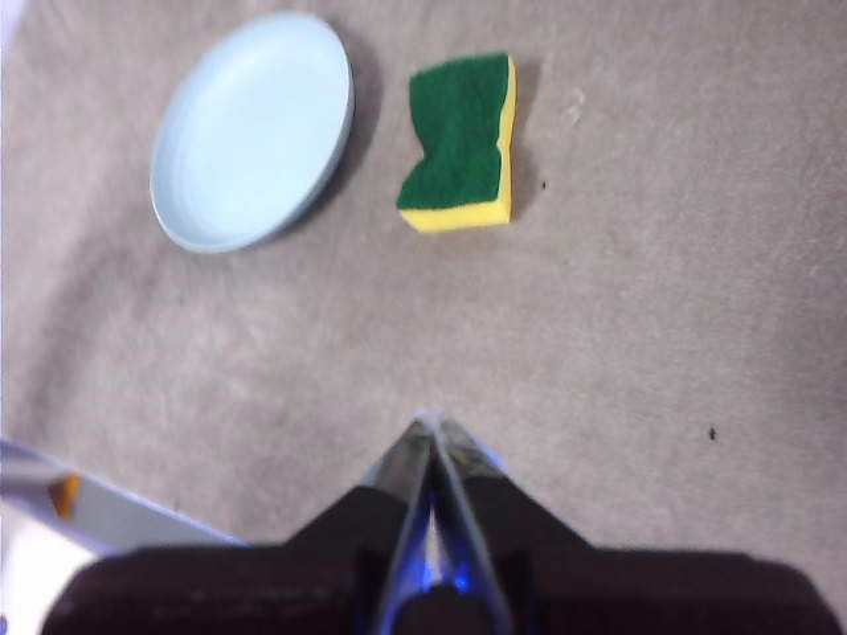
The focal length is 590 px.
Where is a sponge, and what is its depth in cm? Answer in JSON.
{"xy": [457, 188], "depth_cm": 34.0}
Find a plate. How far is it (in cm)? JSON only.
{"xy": [252, 138], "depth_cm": 47.6}
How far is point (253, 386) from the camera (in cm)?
41.8
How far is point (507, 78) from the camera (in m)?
0.353
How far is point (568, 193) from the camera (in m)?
0.345
